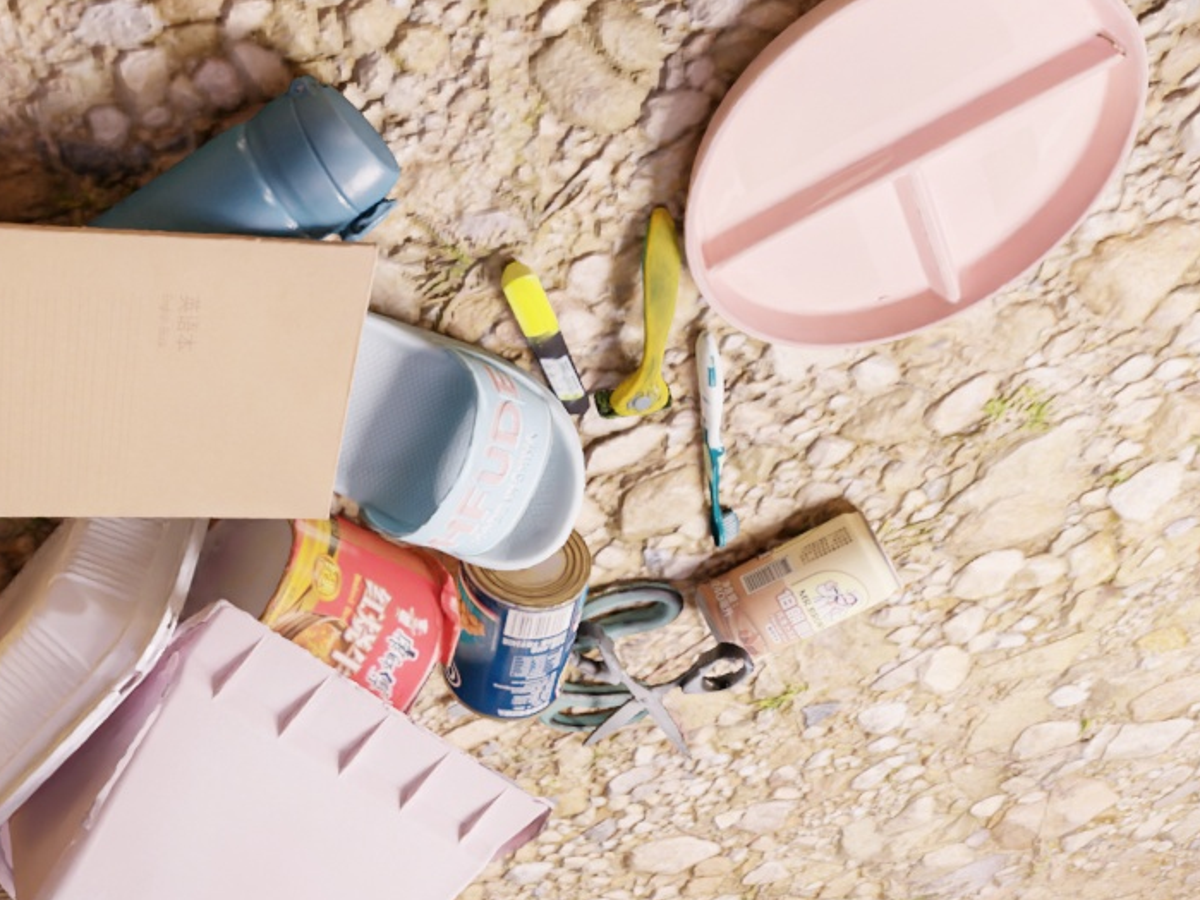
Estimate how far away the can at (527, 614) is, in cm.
91.5
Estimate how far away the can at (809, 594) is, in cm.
98.0
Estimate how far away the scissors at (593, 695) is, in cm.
103.6
